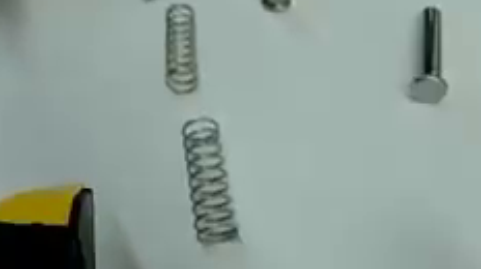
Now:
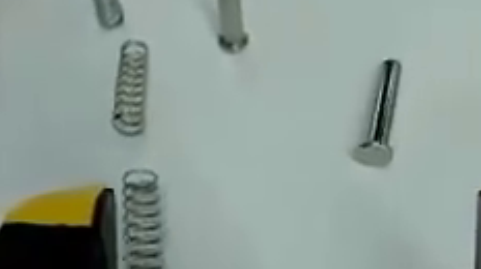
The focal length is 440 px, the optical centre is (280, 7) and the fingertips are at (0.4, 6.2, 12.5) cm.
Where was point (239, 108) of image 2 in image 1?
[290, 60]
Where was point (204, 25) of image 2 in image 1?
out of view
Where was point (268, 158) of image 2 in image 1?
[324, 102]
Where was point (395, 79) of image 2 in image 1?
[438, 23]
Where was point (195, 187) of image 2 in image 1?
[253, 138]
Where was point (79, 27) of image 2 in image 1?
[118, 2]
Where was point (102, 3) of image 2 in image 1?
out of view
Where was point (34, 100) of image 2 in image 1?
[77, 70]
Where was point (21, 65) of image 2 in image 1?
[61, 40]
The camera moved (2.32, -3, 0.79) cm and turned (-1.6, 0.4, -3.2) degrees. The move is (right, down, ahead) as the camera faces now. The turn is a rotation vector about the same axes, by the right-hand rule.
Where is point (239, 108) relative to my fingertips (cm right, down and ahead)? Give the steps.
Same point in image 1: (290, 60)
Lens distortion: small
Corrected for the turn = (290, 60) rotated by (1.6, -0.4, 3.2) degrees = (284, 48)
Parallax in y = 48 - 108 = -60 px
Pixels from centre = 48 - 7 = 41 px
Depth = (focal length × move down - pixels from centre × move ahead) / parallax = (440 × (-3) - 41 × 0.79) / (-60) = (-1320 - 32.39) / (-60) = -1352.39 / (-60) = 22.5 cm
Right of the camera = (x - centre x) × depth / focal length = (239 - 280) × 22.5 / 440 = -2.1 cm
Down from the camera = (y - centre y) × depth / focal length = (108 - 7) × 22.5 / 440 = 5.2 cm
From the fingertips = (right, down, depth) - fingertips = (-2.1, 5.2, 22.5) - (0.4, 6.2, 12.5) = (-2.5, -1.0, 10.0) cm
If I closed now, would that point be between the fingertips? no
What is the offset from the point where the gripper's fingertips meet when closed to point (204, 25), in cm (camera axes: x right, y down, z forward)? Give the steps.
Same point in image 1: out of view, so can't triangulate
Depth by eye ≈ 26.2 cm
Right of the camera = (x - centre x) × depth / focal length = (204 - 280) × 26.2 / 440 = -4.5 cm
Down from the camera = (y - centre y) × depth / focal length = (25 - 7) × 26.2 / 440 = 1.1 cm
From the fingertips = (right, down, depth) - fingertips = (-4.5, 1.1, 26.2) - (0.4, 6.2, 12.5) = (-4.9, -5.1, 13.7) cm
If I closed now, would that point be between the fingertips? no
